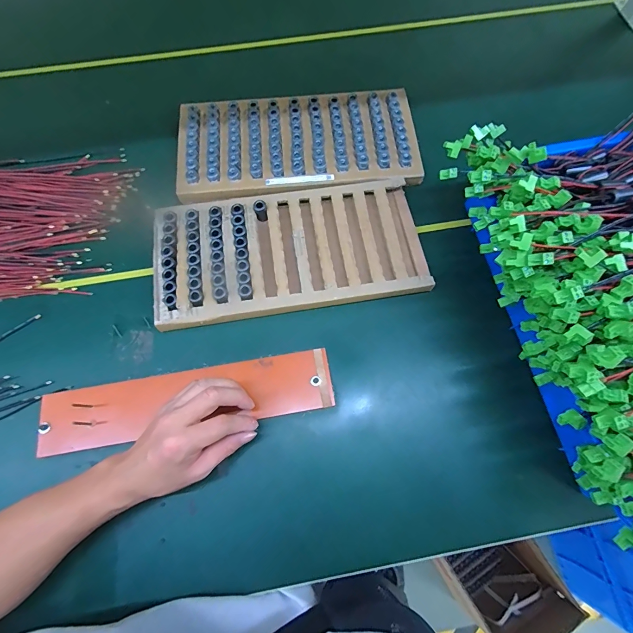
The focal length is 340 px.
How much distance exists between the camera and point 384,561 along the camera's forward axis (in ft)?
1.190

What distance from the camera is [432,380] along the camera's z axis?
43.4 centimetres

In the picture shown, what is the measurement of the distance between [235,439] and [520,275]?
335 millimetres

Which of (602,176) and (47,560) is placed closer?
(47,560)

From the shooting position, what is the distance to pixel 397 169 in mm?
501

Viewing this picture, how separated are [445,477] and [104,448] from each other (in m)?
0.397

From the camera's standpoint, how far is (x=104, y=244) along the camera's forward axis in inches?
19.54

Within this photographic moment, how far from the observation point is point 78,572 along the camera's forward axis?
14.38 inches

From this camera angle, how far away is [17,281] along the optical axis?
470mm

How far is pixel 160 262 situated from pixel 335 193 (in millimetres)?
262

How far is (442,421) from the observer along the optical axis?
41.6 cm

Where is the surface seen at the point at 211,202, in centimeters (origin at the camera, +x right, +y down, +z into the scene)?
(-14.9, -16.2, 48.4)

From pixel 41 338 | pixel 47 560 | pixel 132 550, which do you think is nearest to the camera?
pixel 47 560

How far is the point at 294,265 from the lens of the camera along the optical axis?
1.502 feet

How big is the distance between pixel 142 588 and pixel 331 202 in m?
0.508

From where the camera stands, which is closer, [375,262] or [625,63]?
[375,262]

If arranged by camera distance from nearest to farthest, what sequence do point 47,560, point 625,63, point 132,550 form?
point 47,560
point 132,550
point 625,63

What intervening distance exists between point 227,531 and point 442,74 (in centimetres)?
75.8

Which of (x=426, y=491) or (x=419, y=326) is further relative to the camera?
(x=419, y=326)

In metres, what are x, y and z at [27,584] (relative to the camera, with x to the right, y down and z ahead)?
(-0.275, 0.255, 0.324)

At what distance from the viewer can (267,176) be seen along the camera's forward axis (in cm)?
49.7

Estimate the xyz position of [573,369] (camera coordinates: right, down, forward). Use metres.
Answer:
(0.219, 0.045, 0.290)

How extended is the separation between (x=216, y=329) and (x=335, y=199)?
24.6cm
